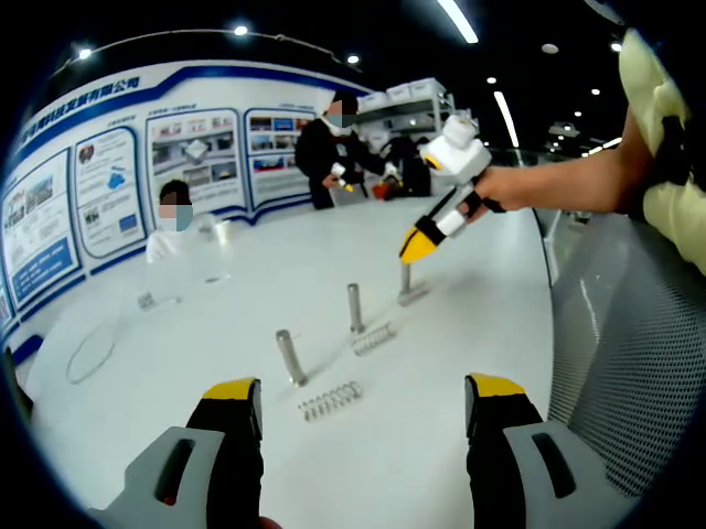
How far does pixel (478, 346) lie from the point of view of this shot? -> Around 21.4 cm.
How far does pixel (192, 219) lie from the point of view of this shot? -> Around 109.1 cm.
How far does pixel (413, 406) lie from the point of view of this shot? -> Around 16.2 cm.
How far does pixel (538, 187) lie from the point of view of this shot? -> Around 21.3 cm.
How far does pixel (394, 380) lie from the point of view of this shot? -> Around 19.1 cm.
